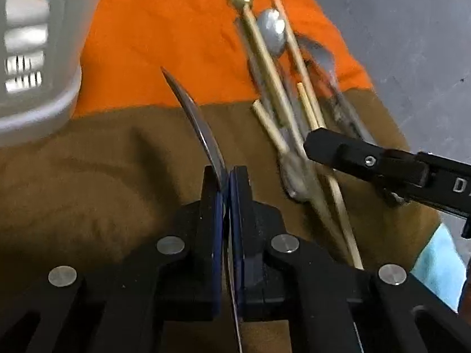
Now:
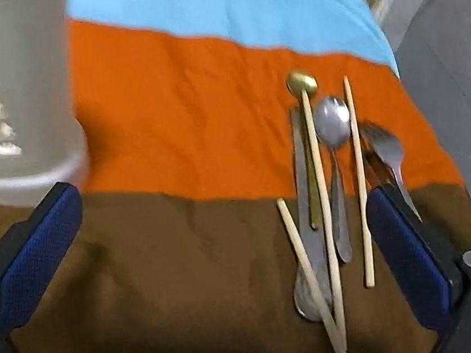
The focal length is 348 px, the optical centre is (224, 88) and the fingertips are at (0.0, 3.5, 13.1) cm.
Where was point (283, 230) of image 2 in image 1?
[261, 128]
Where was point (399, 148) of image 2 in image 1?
[331, 58]
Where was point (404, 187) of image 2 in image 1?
[340, 91]
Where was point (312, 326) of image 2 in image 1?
[302, 206]
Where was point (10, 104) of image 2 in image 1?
[56, 28]
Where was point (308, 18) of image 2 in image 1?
out of view
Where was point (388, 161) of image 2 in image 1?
[323, 68]
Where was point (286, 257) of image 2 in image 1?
[269, 152]
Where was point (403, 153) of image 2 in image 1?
[334, 62]
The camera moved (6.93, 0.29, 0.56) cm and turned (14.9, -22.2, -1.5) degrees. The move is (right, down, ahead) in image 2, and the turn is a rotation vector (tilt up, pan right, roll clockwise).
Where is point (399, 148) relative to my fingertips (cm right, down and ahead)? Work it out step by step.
In image 1: (331, 58)
Lens distortion: too large to triangulate
Depth by eye ≈ 22.5 cm
Right of the camera ≈ 12.6 cm
Down from the camera ≈ 4.4 cm
Offset = (right, down, depth) - fingertips = (12.6, 4.4, 22.5) - (0.0, 3.5, 13.1) = (12.6, 0.9, 9.4) cm
Would closing now pinch that exact spot? no
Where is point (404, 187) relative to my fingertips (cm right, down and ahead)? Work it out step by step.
In image 1: (340, 91)
Lens distortion: too large to triangulate
Depth by eye ≈ 20.9 cm
Right of the camera ≈ 12.3 cm
Down from the camera ≈ 6.8 cm
Offset = (right, down, depth) - fingertips = (12.3, 6.8, 20.9) - (0.0, 3.5, 13.1) = (12.3, 3.3, 7.8) cm
Would closing now pinch that exact spot? no
